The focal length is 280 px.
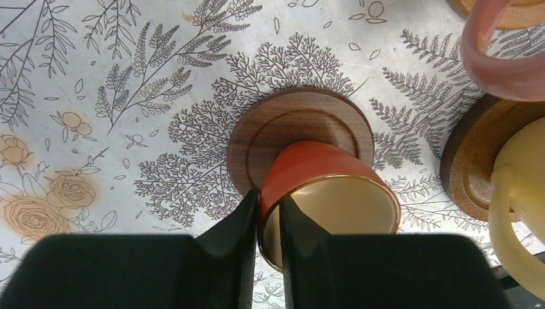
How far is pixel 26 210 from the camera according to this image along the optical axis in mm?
186

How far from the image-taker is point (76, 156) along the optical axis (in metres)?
0.17

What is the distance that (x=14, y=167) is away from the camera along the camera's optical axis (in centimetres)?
16.9

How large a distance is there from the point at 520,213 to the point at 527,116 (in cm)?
5.6

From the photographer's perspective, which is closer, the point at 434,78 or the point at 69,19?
the point at 69,19

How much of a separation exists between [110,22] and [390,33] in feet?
0.46

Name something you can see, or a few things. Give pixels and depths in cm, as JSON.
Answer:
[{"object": "brown cup", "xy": [322, 174], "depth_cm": 12.0}, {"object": "round brown saucer", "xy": [283, 121], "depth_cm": 15.6}, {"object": "yellow cup", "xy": [520, 187], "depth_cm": 14.8}]

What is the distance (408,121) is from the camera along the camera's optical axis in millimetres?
166

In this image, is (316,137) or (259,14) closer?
(259,14)

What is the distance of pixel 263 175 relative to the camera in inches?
6.75

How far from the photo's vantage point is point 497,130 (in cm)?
16.1

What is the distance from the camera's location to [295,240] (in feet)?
0.26

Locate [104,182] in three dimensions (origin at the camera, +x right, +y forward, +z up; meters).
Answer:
(-0.110, 0.178, -0.016)

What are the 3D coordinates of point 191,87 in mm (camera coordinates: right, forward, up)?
(-45, 150, 38)

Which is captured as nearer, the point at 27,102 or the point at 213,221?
the point at 27,102

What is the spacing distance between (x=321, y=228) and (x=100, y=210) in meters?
0.17

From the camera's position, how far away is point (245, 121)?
0.15 m

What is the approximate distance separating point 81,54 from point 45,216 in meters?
0.12
